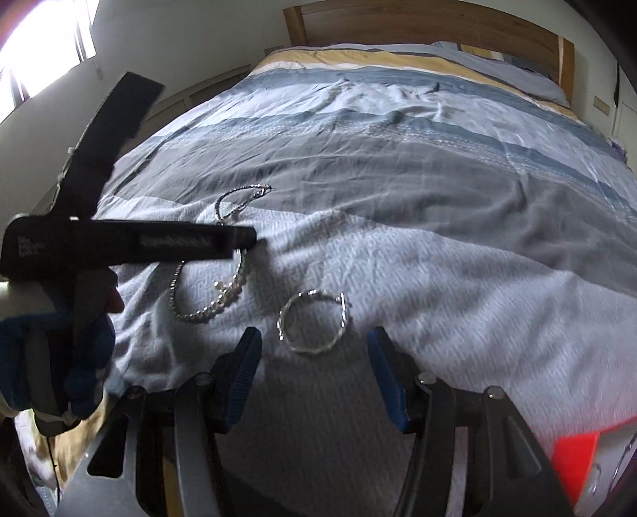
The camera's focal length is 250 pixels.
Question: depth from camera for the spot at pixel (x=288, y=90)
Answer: 0.552m.

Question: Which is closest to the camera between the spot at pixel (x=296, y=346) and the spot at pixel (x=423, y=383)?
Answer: The spot at pixel (x=423, y=383).

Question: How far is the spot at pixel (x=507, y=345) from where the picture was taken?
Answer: 0.102m.

